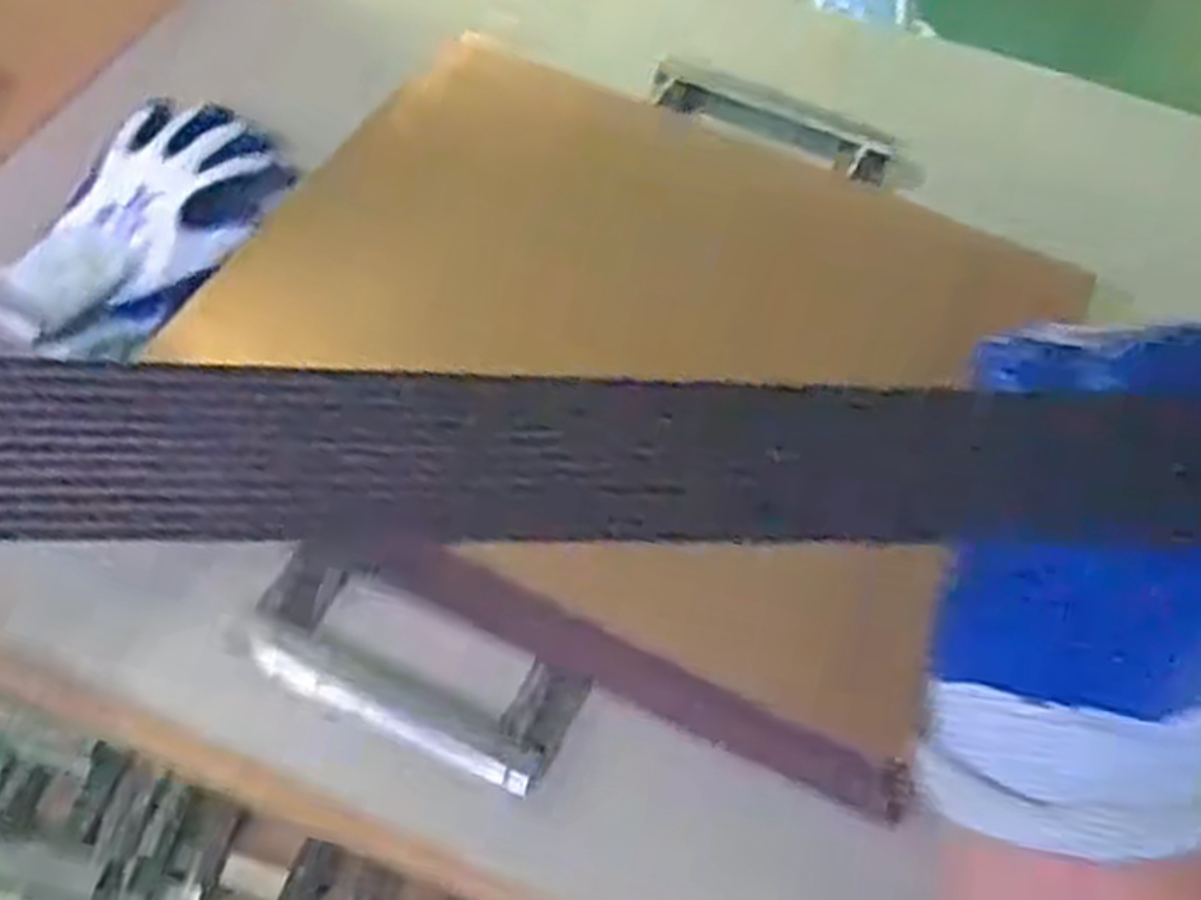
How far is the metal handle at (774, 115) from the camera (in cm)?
93.5
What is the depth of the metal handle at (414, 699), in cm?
67.9
